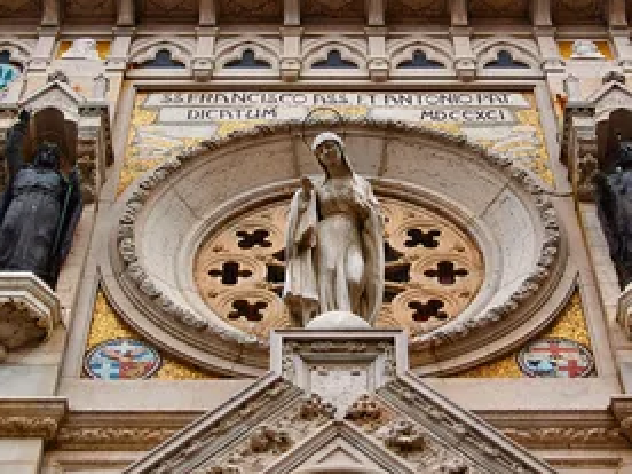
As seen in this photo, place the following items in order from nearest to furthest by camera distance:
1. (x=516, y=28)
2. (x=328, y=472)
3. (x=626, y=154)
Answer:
(x=328, y=472) → (x=626, y=154) → (x=516, y=28)

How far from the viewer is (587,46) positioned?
1745cm

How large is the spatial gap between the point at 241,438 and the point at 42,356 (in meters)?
2.74

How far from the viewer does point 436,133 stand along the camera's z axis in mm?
15559

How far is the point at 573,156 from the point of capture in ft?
48.2

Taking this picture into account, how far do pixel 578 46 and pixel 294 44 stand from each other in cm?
338

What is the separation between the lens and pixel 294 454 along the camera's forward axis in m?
10.2

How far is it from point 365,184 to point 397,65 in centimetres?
459

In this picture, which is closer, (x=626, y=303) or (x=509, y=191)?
(x=626, y=303)

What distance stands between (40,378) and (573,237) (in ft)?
17.1

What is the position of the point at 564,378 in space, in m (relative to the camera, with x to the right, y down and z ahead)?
(2.09, 1.19, 12.47)

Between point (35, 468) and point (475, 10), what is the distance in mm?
9029

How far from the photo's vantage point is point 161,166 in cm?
1506

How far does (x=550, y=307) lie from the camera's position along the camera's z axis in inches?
519

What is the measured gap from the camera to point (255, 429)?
10500 millimetres

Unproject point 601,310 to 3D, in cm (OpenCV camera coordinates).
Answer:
(254, 65, 1316)

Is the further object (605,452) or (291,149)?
(291,149)

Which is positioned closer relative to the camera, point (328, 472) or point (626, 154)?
point (328, 472)

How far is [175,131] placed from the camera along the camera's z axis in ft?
52.2

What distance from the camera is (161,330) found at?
42.6 ft

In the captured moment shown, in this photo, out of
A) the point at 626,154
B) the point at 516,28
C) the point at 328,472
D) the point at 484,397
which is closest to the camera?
the point at 328,472

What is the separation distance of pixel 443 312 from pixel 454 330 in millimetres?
1072

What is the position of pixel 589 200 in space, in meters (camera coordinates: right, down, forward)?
(2.69, -0.36, 14.47)
